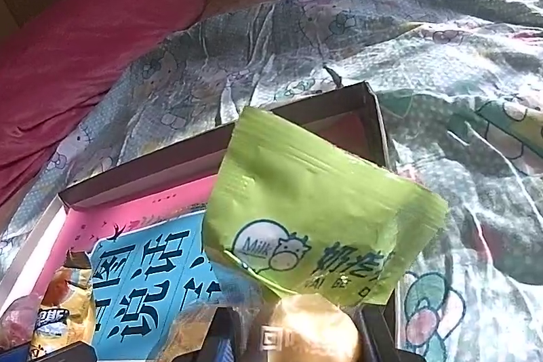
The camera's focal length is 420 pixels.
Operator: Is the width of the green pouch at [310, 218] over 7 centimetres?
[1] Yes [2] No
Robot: [2] No
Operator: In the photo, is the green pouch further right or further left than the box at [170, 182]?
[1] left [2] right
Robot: [2] right
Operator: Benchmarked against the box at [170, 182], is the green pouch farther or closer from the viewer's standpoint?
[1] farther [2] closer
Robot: [2] closer
